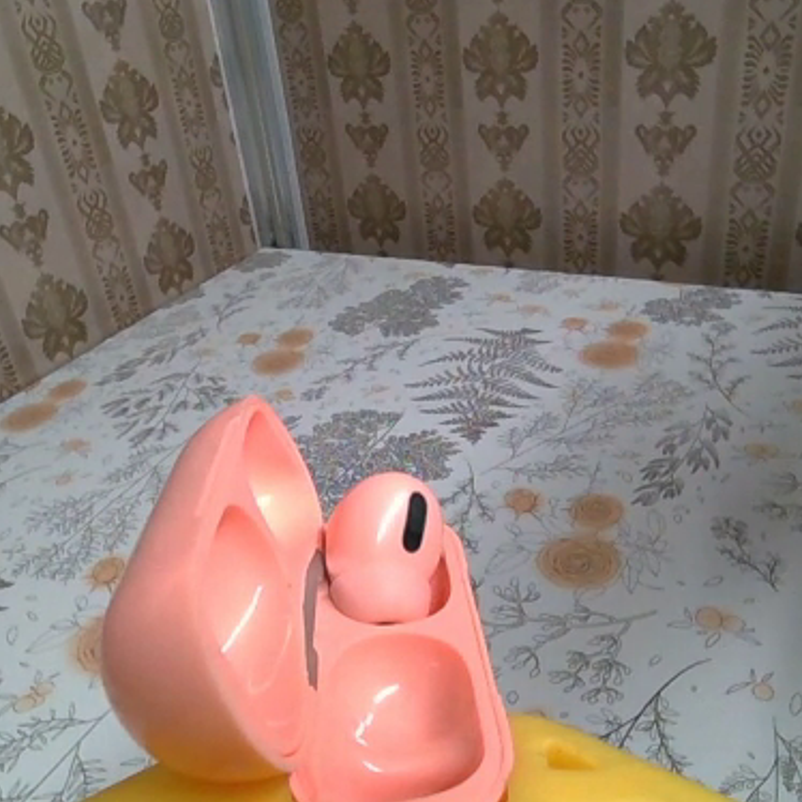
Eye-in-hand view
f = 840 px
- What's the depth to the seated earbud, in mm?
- about 100 millimeters
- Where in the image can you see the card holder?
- card holder not found
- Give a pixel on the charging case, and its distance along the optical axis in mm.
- <399, 798>, 79 millimeters
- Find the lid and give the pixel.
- <204, 607>
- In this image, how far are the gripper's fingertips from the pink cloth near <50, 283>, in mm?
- pink cloth not visible
